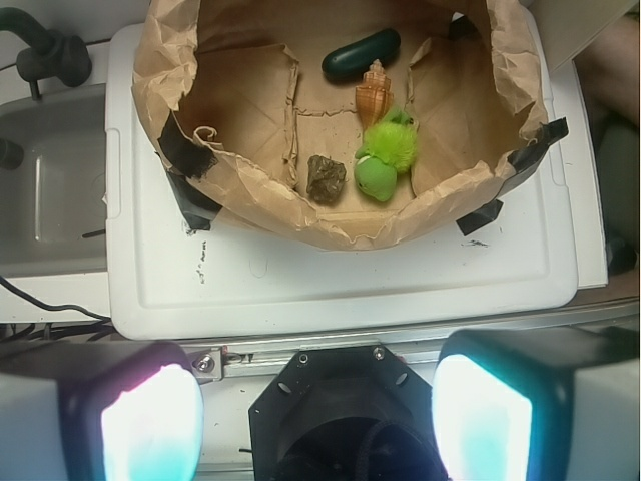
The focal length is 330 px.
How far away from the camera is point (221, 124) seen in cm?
29.5

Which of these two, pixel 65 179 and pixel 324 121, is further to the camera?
pixel 65 179

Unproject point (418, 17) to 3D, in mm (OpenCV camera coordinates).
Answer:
(104, -208, 288)

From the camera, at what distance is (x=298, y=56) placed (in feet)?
0.983

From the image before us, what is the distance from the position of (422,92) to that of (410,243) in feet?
0.449

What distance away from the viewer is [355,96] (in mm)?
299

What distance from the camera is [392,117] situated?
26.6cm

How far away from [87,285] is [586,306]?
0.490 metres

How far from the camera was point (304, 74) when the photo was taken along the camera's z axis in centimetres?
29.9

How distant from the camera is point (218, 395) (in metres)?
0.290

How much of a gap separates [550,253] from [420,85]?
0.627 feet

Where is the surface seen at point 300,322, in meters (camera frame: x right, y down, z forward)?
(-0.003, 0.066, 0.283)

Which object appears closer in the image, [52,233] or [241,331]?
[241,331]

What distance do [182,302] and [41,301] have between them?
0.172 metres

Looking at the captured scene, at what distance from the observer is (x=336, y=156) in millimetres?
296

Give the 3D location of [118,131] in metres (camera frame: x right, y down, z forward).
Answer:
(-0.172, -0.105, 0.297)

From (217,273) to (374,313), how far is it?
13.9cm

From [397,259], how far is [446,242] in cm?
4.6

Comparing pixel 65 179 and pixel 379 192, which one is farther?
pixel 65 179

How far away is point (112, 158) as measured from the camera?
0.970ft

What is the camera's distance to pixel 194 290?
0.940 feet
